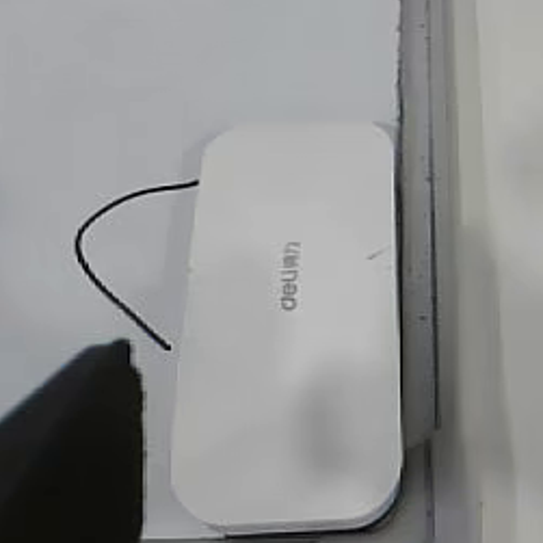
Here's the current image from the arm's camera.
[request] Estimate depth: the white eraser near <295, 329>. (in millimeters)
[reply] It's 298 millimeters away.
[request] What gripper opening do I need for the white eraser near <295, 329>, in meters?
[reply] Probably around 0.06 meters.
